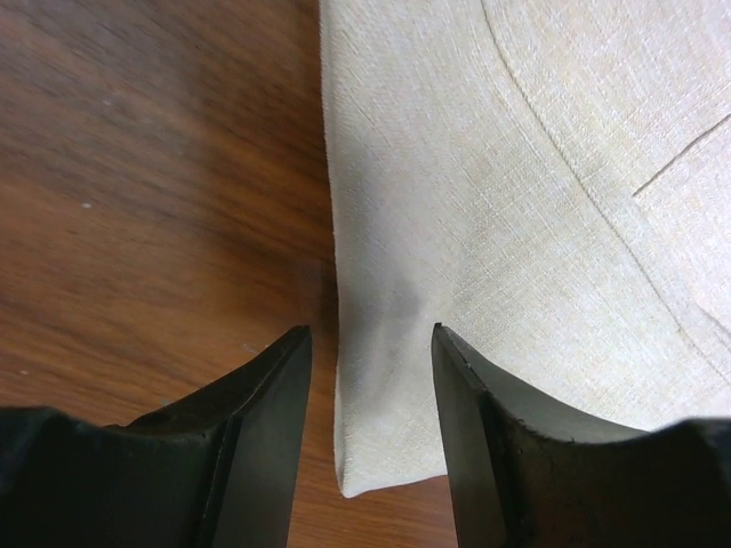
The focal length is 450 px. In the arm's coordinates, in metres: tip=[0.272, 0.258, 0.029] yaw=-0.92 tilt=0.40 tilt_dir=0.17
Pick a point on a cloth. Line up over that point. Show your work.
Cloth: pixel (529, 151)
Going straight down, the gripper lands at: (362, 309)
Offset right in the image ≈ 0.055 m
Offset up in the image ≈ 0.055 m
Image right, in the arm's axes = (cos(yaw), sin(yaw)) = (cos(-0.92), sin(-0.92)) = (0.606, -0.796)
Image up, in the arm's axes = (-sin(yaw), cos(yaw)) = (0.796, 0.606)
Move = offset right · image right + offset up · image up = 0.055 · (0.606, -0.796) + 0.055 · (0.796, 0.606) = (0.077, -0.010) m
New position = tip + move = (0.272, 0.258) + (0.077, -0.010) = (0.349, 0.248) m
Distance to move = √(0.077² + (-0.010)²) = 0.078 m
Lined up already (within 0.02 m)? 0.078 ≥ 0.02, so no
